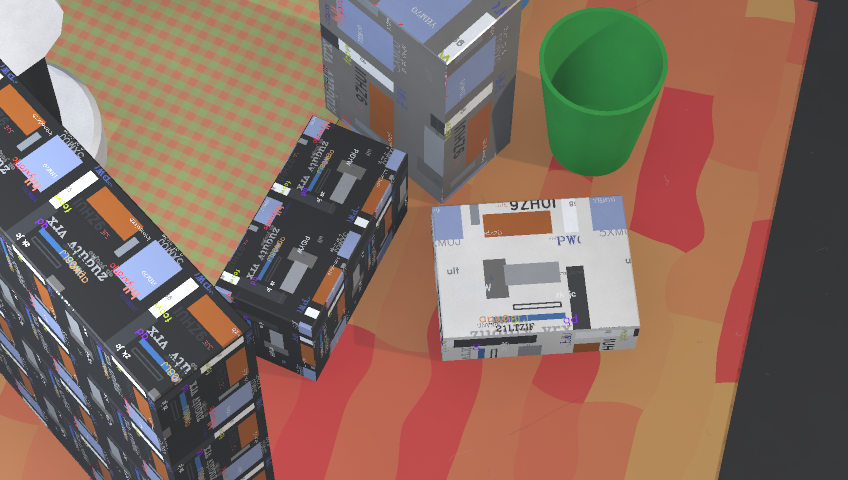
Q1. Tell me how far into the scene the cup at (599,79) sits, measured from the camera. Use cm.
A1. 127.0 centimetres

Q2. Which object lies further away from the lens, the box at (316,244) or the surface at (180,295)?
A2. the box at (316,244)

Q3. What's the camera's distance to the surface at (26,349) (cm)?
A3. 106.4 centimetres

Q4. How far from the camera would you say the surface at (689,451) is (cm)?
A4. 118.4 centimetres

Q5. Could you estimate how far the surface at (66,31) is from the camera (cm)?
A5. 131.5 centimetres

